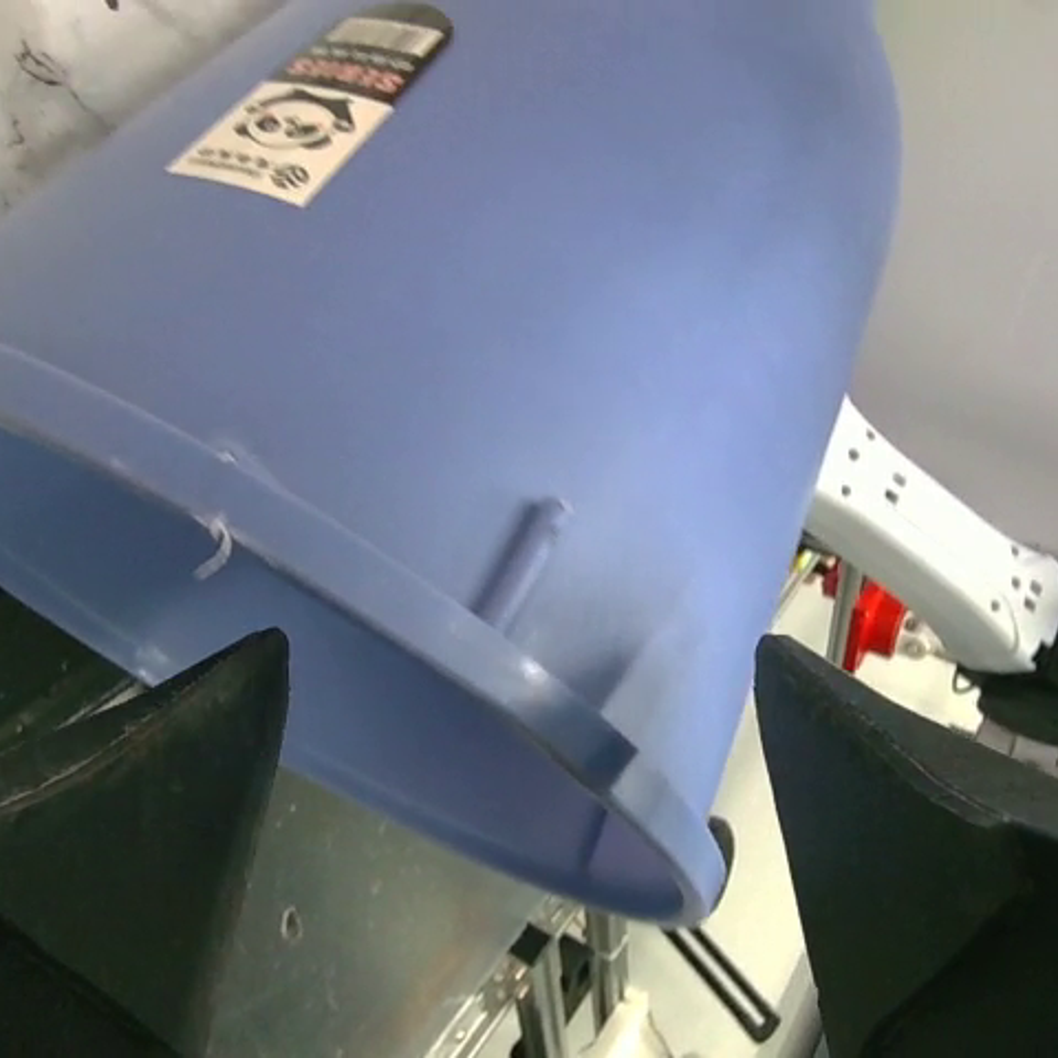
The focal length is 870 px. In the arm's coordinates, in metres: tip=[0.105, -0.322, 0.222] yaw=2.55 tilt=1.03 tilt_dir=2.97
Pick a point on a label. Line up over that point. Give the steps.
Label: pixel (303, 122)
Going straight down, the gripper lands at: (519, 649)
Gap right in the image ≈ 0.021 m, ignoring height (the point only appears left of the landing spot because of the viewpoint)
Gap up in the image ≈ 0.079 m
Image right, in the arm's axes = (cos(yaw), sin(yaw)) = (cos(2.55), sin(2.55)) = (-0.830, 0.558)
Image up, in the arm's axes = (-sin(yaw), cos(yaw)) = (-0.558, -0.830)
Move = gap right × image right + gap up × image up = 0.021 × (-0.830, 0.558) + 0.079 × (-0.558, -0.830) = (-0.062, -0.054) m
Target = tip + move = (0.105, -0.322) + (-0.062, -0.054) = (0.043, -0.376) m
Length of the move = √((-0.062)² + (-0.054)²) = 0.082 m
Lined up to begin with (within 0.02 m)? 0.082 ≥ 0.02, so no
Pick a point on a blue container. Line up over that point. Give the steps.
Blue container: pixel (459, 402)
Going straight down, the gripper lands at: (519, 649)
Gap right in the image ≈ 0.001 m
Gap up in the image ≈ 0.043 m
Image right, in the arm's axes = (cos(yaw), sin(yaw)) = (cos(2.55), sin(2.55)) = (-0.830, 0.558)
Image up, in the arm's axes = (-sin(yaw), cos(yaw)) = (-0.558, -0.830)
Move = gap right × image right + gap up × image up = 0.001 × (-0.830, 0.558) + 0.043 × (-0.558, -0.830) = (-0.025, -0.035) m
Target = tip + move = (0.105, -0.322) + (-0.025, -0.035) = (0.080, -0.357) m
Length of the move = √((-0.025)² + (-0.035)²) = 0.043 m
Lined up to begin with (within 0.02 m)? 0.043 ≥ 0.02, so no
